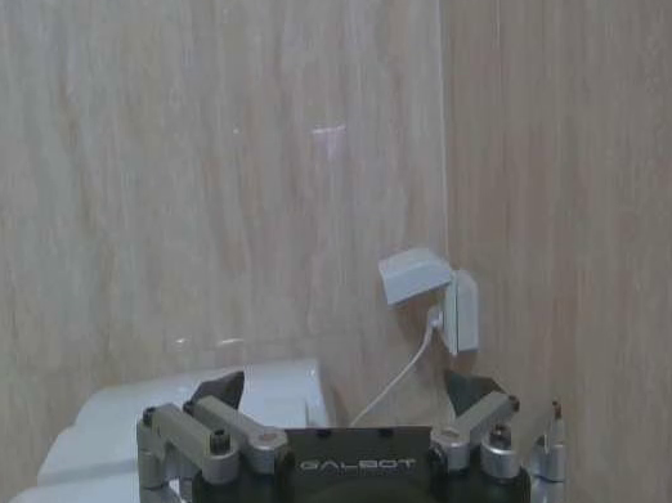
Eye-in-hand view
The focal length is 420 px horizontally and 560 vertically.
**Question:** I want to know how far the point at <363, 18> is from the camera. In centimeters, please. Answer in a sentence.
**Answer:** The z-distance from the camera to the point at <363, 18> is 78.5 cm.

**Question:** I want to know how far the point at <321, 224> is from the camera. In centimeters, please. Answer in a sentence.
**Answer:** The z-distance from the camera to the point at <321, 224> is 82.9 cm.

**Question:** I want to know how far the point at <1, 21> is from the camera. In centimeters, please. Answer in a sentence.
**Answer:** The z-distance from the camera to the point at <1, 21> is 75.7 cm.

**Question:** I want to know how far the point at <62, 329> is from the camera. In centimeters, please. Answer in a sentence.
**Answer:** The z-distance from the camera to the point at <62, 329> is 83.0 cm.

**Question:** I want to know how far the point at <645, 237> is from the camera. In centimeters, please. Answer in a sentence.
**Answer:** The z-distance from the camera to the point at <645, 237> is 35.2 cm.

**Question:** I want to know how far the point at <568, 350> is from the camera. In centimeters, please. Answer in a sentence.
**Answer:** The z-distance from the camera to the point at <568, 350> is 46.8 cm.

